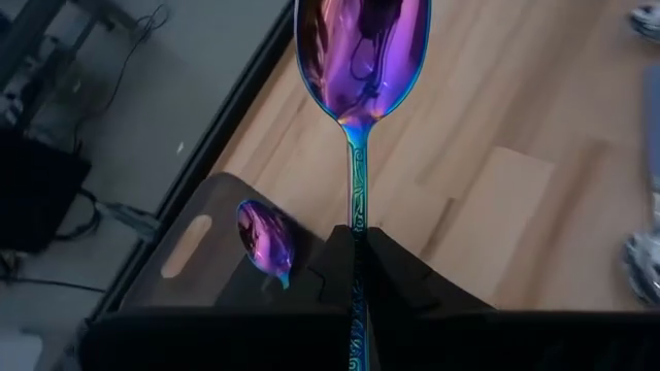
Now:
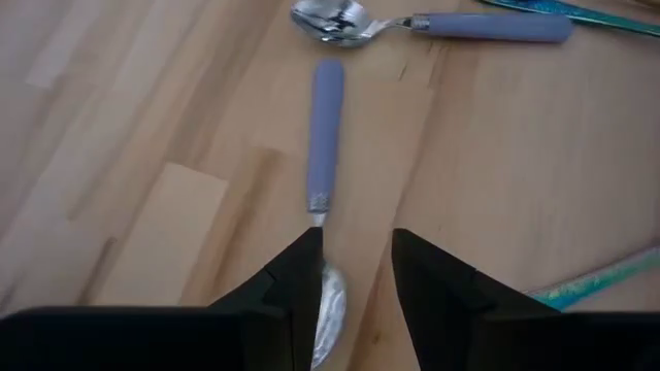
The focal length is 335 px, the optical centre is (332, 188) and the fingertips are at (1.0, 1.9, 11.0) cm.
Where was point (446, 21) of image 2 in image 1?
out of view
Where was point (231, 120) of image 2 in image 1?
[554, 115]
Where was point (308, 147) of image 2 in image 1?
[642, 140]
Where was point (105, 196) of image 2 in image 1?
[444, 169]
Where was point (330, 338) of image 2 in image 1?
out of view
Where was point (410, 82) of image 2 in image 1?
out of view
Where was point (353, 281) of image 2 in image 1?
out of view
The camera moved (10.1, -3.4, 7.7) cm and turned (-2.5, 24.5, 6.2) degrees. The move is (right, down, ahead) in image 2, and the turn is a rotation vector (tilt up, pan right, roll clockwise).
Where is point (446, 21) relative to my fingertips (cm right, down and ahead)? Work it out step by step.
Same point in image 1: out of view, so can't triangulate
Depth ≈ 20.1 cm
Right of the camera ≈ 6.9 cm
Down from the camera ≈ -10.2 cm
Offset = (right, down, depth) - fingertips = (6.9, -10.2, 20.1) - (1.0, 1.9, 11.0) = (5.9, -12.1, 9.1) cm
If I closed now, would that point be between the fingertips? no
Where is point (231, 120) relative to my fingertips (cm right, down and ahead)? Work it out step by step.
Same point in image 1: (554, 115)
Lens distortion: small
Without the rotation = (554, 115) rotated by (2.5, -24.5, -6.2) degrees = (379, 99)
Shift in x = 379 - 231 = 148 px
Pixels from centre = 379 - 332 = 47 px
Depth = (focal length × move right - pixels from centre × move ahead) / shift = (335 × 10.1 - 47 × 7.7) / 148 = (3383.5 - 361.9) / 148 = 3021.6 / 148 = 20.4 cm
Right of the camera = (x - centre x) × depth / focal length = (231 - 332) × 20.4 / 335 = -6.2 cm
Down from the camera = (y - centre y) × depth / focal length = (120 - 188) × 20.4 / 335 = -4.1 cm
Offset = (right, down, depth) - fingertips = (-6.2, -4.1, 20.4) - (1.0, 1.9, 11.0) = (-7.2, -6.0, 9.4) cm
If I closed now, would that point be between the fingertips? no
